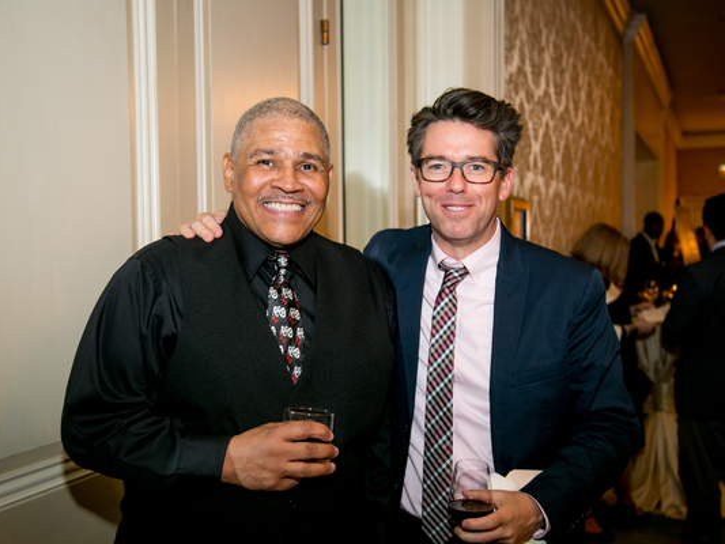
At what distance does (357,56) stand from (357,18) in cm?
16

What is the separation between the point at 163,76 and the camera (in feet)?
5.10

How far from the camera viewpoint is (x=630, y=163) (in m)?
6.89

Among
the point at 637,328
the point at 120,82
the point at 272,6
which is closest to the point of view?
the point at 120,82

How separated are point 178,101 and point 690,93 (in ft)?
35.4

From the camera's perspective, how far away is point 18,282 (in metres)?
1.23

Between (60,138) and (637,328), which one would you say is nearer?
(60,138)

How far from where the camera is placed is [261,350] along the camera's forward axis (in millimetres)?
1283

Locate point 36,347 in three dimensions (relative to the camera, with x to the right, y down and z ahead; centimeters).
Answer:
(-71, 16, 127)

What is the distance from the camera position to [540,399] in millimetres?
1462

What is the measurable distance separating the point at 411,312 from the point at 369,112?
1210 mm

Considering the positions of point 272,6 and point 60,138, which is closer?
point 60,138

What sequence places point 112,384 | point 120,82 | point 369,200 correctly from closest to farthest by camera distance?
point 112,384
point 120,82
point 369,200

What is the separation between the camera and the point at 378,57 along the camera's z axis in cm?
248

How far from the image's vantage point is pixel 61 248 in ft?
4.31

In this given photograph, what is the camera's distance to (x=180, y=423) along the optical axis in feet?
4.09

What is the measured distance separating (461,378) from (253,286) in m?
0.59

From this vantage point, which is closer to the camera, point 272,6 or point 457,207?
point 457,207

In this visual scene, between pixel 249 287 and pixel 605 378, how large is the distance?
920mm

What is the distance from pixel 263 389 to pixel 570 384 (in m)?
0.80

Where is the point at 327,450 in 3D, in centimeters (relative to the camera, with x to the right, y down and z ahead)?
(-7, 36, 116)

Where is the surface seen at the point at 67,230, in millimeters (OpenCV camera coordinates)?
(-671, -94, 1323)

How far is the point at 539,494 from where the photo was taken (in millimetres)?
1319
